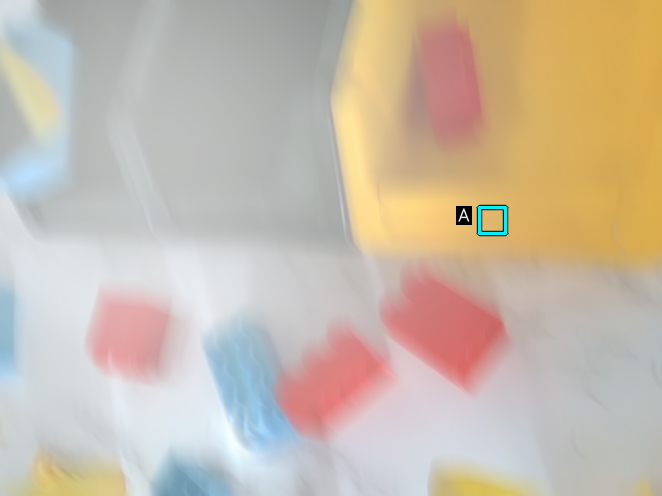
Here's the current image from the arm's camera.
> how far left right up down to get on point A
Right: 8.7 cm, up: 0.7 cm
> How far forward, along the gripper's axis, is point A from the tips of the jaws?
14.1 cm
